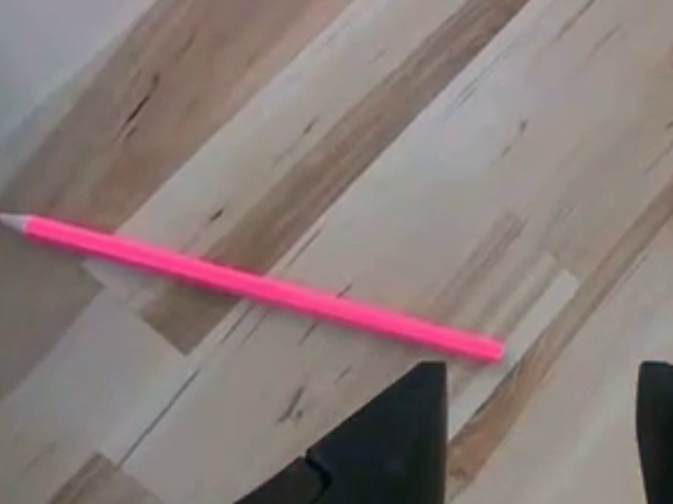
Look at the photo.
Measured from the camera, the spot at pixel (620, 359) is 27.5 cm away.
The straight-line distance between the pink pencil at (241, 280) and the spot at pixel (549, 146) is 12.3 cm.
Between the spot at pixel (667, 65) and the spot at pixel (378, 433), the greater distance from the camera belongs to the spot at pixel (667, 65).
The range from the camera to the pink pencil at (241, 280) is 26.3 cm.
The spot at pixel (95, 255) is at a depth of 26.4 cm.
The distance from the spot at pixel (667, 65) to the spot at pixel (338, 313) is 16.3 cm.
